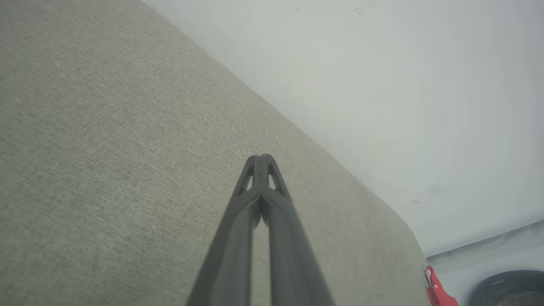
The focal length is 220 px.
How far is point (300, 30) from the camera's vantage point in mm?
529

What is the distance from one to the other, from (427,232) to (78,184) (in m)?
1.318

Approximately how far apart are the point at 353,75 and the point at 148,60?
50.7 cm

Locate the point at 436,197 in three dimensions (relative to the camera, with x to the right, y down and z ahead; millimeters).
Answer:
(678, 186, 886)

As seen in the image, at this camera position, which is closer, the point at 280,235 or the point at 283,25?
the point at 280,235

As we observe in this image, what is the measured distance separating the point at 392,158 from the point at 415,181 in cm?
17.2

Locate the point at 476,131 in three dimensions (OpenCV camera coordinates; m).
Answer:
(0.666, -0.069, 0.679)

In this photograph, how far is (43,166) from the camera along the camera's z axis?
143mm

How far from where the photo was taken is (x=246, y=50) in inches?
22.30

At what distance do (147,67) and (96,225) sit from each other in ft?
0.648

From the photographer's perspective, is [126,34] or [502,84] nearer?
[126,34]

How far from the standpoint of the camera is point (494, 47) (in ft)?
1.701

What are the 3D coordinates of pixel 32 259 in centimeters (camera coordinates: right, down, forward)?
(-14.0, 6.3, 12.0)

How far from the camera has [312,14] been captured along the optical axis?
50.5 centimetres

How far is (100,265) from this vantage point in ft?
0.460

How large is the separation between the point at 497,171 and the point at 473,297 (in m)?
0.701

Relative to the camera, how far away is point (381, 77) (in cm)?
58.9

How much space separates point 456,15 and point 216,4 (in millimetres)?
575

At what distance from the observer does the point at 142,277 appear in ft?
0.502

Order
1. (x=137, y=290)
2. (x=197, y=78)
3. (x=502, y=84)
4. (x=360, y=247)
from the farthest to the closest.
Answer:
(x=502, y=84) > (x=360, y=247) > (x=197, y=78) > (x=137, y=290)

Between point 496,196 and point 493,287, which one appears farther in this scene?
point 493,287

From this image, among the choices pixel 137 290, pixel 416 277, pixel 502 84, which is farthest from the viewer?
pixel 502 84

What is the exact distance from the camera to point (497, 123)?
65.4 centimetres
